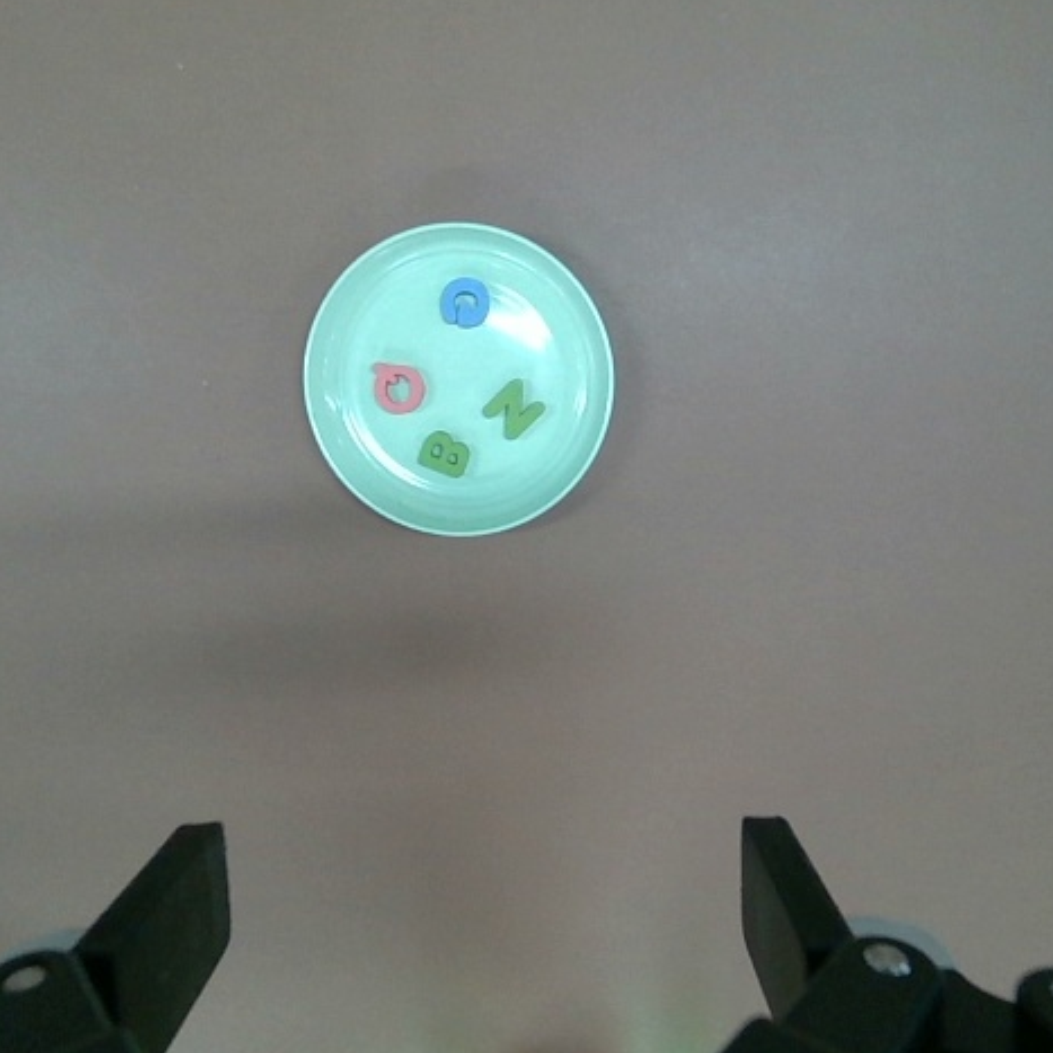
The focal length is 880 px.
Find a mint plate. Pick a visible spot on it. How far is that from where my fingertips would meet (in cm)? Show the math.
Where the fingertips would meet: at (484, 835), depth: about 16.4 cm
Mint plate: at (359, 456), depth: about 57.7 cm
Ahead = object depth - fingertip depth = 57.7 - 16.4 = 41.3 cm
Right of the fingertips: about -11.0 cm
Down from the fingertips: about -10.0 cm
Distance = sqrt(ahead^2 + right^2 + down^2) = sqrt(41.3^2 + (-11.0)^2 + (-10.0)^2) = 43.9 cm
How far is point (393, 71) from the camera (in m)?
0.551
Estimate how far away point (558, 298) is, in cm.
56.1
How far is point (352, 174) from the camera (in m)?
0.562
